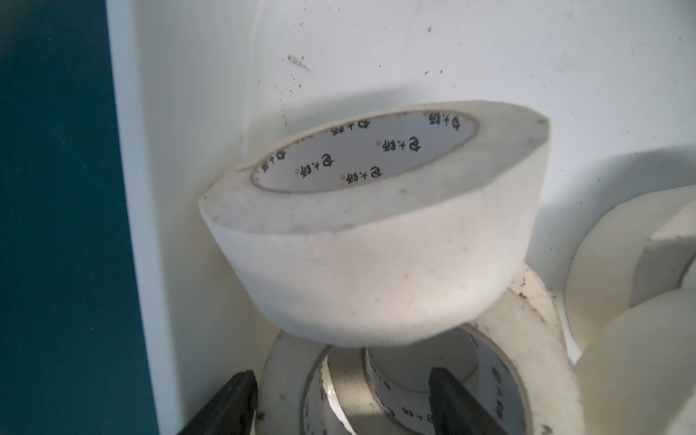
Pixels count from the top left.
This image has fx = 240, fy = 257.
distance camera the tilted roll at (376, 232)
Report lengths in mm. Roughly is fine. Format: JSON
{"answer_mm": 51}
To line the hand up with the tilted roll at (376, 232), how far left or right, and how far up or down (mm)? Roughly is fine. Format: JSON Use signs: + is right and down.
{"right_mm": 6, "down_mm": -64}
